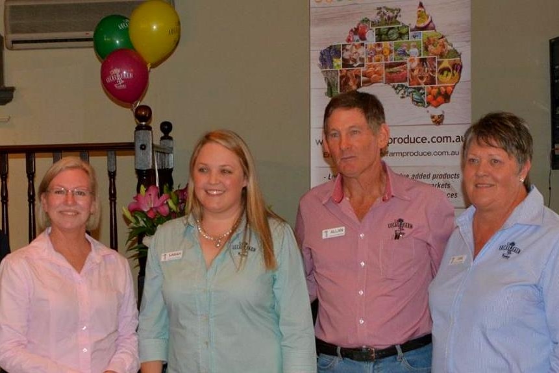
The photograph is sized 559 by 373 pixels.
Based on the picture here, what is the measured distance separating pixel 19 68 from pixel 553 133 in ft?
13.1

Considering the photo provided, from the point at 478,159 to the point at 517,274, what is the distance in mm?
390

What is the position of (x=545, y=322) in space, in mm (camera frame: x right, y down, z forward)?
(796, 409, 1966)

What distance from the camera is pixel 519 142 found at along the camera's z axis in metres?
2.08

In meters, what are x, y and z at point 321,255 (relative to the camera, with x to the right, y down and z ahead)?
(0.16, 0.27, 2.53)

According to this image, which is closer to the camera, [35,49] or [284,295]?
[284,295]

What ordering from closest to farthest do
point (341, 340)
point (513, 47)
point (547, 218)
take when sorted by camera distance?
point (547, 218), point (341, 340), point (513, 47)

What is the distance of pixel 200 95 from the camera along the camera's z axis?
16.3 ft

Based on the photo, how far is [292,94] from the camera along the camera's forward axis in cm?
486

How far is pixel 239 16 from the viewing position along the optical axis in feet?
16.2

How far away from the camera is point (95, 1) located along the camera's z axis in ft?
15.9

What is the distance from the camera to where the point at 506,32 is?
14.9ft

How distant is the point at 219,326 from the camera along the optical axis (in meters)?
2.22

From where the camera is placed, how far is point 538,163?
178 inches

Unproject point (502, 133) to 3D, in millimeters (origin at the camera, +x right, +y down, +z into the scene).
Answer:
(710, -167, 2086)

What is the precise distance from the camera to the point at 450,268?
2.24 m

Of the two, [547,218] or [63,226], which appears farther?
[63,226]

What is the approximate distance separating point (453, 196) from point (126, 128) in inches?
98.0

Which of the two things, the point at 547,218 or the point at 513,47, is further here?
the point at 513,47

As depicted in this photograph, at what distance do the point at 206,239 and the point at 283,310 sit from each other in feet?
1.22

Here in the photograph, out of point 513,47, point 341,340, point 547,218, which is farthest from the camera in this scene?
point 513,47

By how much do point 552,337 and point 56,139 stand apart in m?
4.10

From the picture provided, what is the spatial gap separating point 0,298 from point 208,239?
0.75 m
